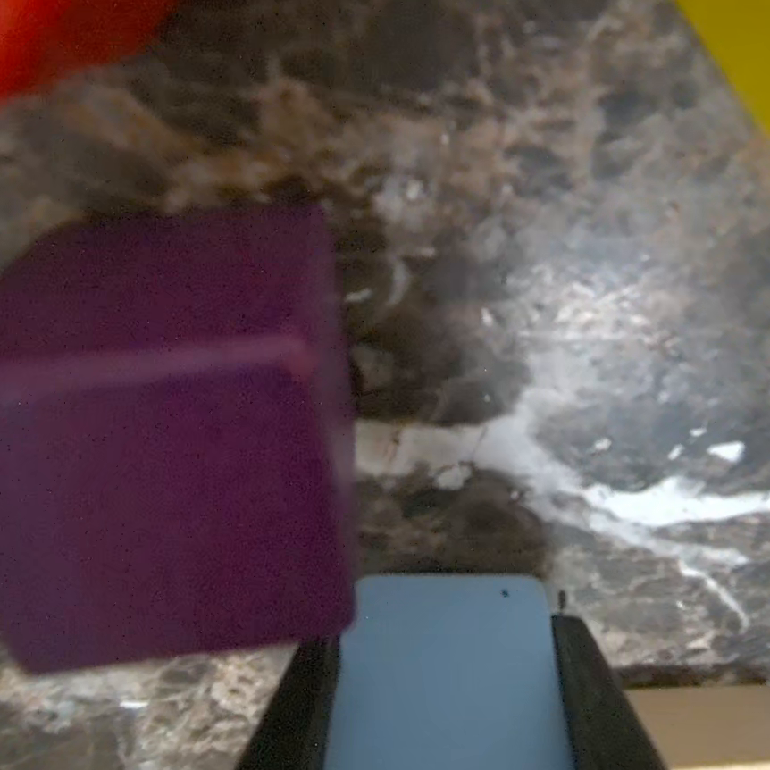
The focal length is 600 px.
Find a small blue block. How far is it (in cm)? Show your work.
Position in the image: (447, 742)
Opposite edges: (331, 711), (564, 711)
Apparent size = 564 - 331 = 233 px
True size ≈ 2.9 cm
Depth = focal length · true size / apparent size = 600 · 2.9 / 233 = 7.5 cm
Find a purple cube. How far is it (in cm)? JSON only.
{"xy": [120, 422], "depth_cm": 4.1}
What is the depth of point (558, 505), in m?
0.093
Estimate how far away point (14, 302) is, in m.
0.048
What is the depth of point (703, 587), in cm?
10.7
